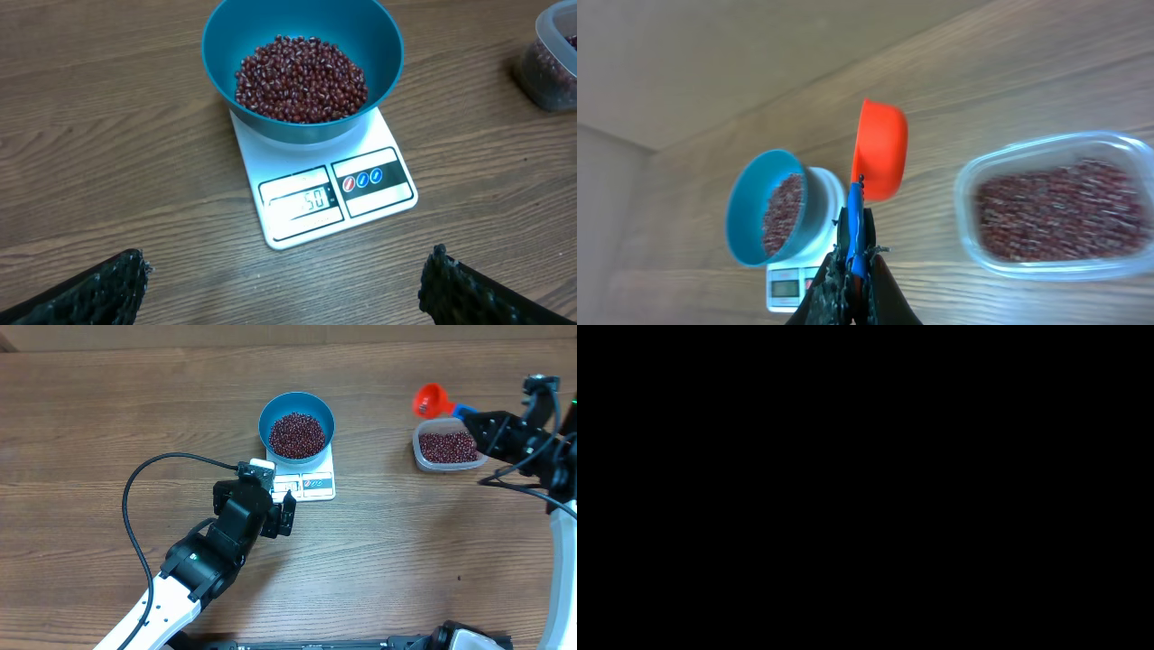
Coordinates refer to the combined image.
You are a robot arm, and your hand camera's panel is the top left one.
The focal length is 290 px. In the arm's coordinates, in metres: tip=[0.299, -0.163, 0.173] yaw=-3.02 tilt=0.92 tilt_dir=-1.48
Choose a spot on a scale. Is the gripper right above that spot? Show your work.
Scale: at (361, 203)
Where the gripper would land: (278, 292)
Gap right in the picture ≈ 0.076 m
Gap up in the picture ≈ 0.076 m
Picture right, in the arm's axes = (cos(yaw), sin(yaw)) = (cos(-3.02), sin(-3.02)) = (-0.993, -0.121)
Picture up, in the arm's axes = (-sin(yaw), cos(yaw)) = (0.121, -0.993)
Move = gap right × picture right + gap up × picture up = 0.076 × (-0.993, -0.121) + 0.076 × (0.121, -0.993) = (-0.066, -0.085) m
New position = tip + move = (0.299, -0.163) + (-0.066, -0.085) = (0.233, -0.248) m
Length of the move = √((-0.066)² + (-0.085)²) = 0.108 m
Lined up (within 0.02 m)? 0.108 ≥ 0.02, so no
